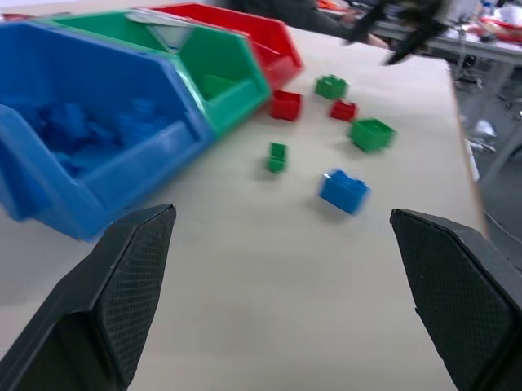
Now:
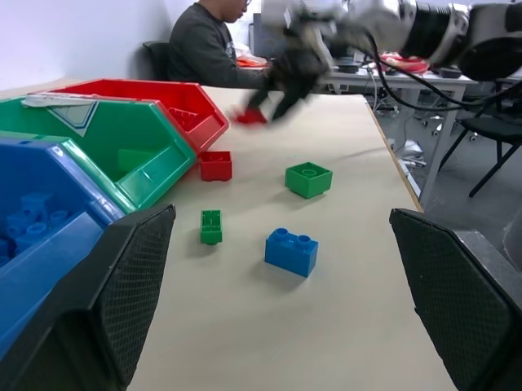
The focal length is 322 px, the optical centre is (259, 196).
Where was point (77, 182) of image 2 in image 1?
[180, 95]
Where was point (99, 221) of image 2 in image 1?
[193, 133]
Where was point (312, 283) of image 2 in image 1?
[358, 222]
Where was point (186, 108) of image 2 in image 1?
[268, 45]
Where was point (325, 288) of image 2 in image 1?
[369, 229]
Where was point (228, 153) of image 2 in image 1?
[300, 96]
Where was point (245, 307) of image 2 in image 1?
[298, 227]
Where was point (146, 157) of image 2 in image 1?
[229, 85]
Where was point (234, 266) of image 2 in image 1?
[293, 194]
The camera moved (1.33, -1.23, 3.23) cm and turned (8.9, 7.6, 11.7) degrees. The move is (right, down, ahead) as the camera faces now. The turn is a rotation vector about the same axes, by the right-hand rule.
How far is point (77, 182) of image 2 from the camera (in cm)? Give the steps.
In image 1: (180, 95)
Lens distortion: small
With the camera's turn undone = (180, 95) rotated by (-8.9, -7.6, -11.7) degrees = (122, 167)
Disparity in x = 122 − 77 = 45 px
Pixels from centre = 122 − 259 = -137 px
Depth = (focal length × move right − pixels from centre × move ahead) / disparity = (322 × 1.33 − (-137) × 3.23) / 45 = (428.26 − (-442.51)) / 45 = 870.77 / 45 = 19.4 cm
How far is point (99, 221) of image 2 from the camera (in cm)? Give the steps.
In image 1: (193, 133)
Lens distortion: small
With the camera's turn undone = (193, 133) rotated by (-8.9, -7.6, -11.7) degrees = (142, 201)
Disparity in x = 142 − 99 = 43 px
Pixels from centre = 142 − 259 = -117 px
Depth = (focal length × move right − pixels from centre × move ahead) / disparity = (322 × 1.33 − (-117) × 3.23) / 43 = (428.26 − (-377.91)) / 43 = 806.17 / 43 = 18.7 cm
